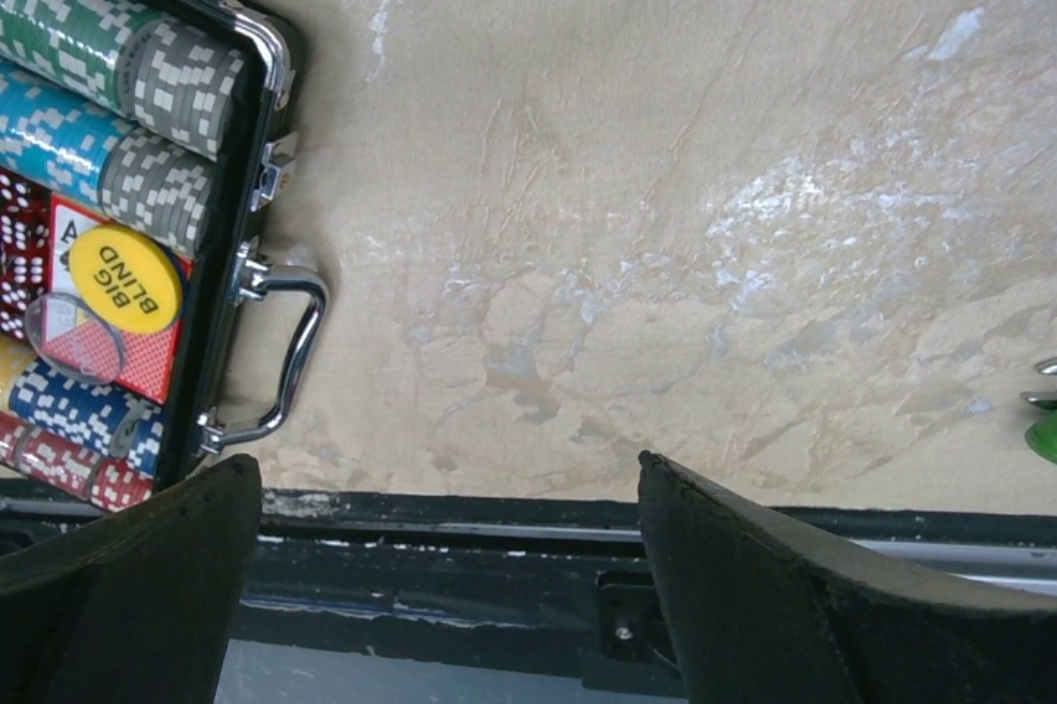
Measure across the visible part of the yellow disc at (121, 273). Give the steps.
Real size: about 5.0 cm
Opposite edges: (82, 234), (171, 323)
Size in the image = sqrt((171 - 82)^2 + (323 - 234)^2) = 126 px
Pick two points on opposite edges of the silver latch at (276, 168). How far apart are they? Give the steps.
Real size: about 2.5 cm
Opposite edges: (269, 203), (283, 137)
Size in the image = sqrt((283 - 269)^2 + (203 - 137)^2) = 67 px
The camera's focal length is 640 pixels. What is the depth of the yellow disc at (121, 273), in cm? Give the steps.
Depth = focal length * real size / size in the image = 640 * 5.0 / 126 = 25.4 cm
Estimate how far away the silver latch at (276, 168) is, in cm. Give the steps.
Depth = focal length * real size / size in the image = 640 * 2.5 / 67 = 23.9 cm
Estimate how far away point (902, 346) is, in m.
0.255
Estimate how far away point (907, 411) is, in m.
0.270
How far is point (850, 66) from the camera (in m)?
0.207
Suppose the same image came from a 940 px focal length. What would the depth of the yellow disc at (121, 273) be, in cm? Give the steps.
Depth = focal length * real size / size in the image = 940 * 5.0 / 126 = 37.3 cm
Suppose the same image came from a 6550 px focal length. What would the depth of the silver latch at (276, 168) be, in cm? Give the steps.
Depth = focal length * real size / size in the image = 6550 * 2.5 / 67 = 244.4 cm
